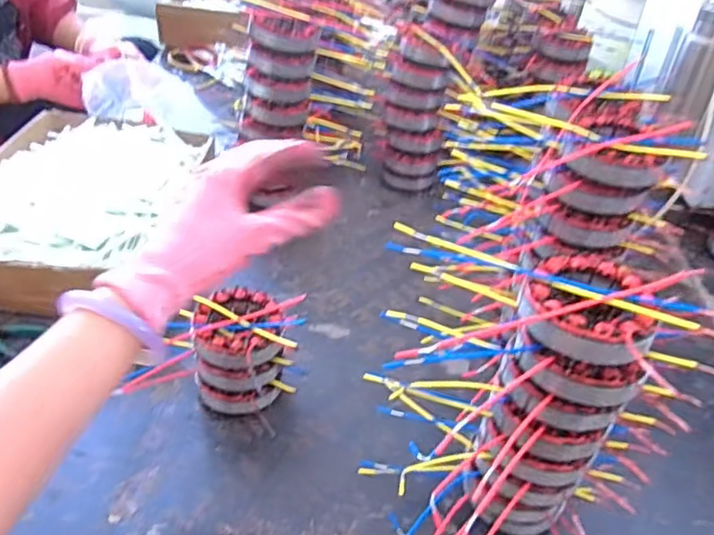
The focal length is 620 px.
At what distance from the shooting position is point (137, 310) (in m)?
0.363

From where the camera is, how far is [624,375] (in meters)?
0.389

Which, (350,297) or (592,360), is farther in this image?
(350,297)

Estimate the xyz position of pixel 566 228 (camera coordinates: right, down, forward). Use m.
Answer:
(0.187, -0.035, 0.551)

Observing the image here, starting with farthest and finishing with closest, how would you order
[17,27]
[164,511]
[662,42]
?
[17,27], [662,42], [164,511]

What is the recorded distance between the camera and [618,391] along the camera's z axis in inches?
15.58

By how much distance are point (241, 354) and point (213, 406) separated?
3.34 inches

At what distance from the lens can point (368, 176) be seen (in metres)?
0.993

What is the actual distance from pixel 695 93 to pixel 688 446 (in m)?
0.475

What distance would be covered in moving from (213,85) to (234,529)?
2.959 feet

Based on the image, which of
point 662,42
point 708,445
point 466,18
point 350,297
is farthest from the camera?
point 662,42

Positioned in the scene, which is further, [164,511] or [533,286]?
[164,511]

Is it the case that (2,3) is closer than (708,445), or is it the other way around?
(708,445)

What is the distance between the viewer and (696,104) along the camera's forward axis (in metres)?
0.824

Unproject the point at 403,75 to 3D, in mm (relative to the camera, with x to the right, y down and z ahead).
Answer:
(67, -278, 892)

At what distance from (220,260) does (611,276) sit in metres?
0.263

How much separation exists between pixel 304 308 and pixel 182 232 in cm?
36.6

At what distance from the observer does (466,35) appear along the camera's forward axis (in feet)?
2.992

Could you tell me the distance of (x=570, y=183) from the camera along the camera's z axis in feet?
1.743

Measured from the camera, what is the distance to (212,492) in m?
0.547

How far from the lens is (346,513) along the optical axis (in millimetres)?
542

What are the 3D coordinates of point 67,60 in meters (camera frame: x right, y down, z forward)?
(-0.445, -0.318, 0.949)

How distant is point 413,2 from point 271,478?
741 mm
